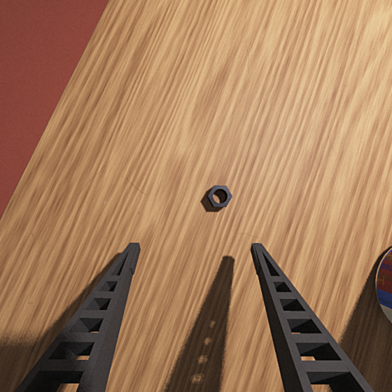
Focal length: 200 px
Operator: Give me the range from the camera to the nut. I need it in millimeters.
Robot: 154
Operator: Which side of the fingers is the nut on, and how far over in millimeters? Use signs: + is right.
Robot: +23
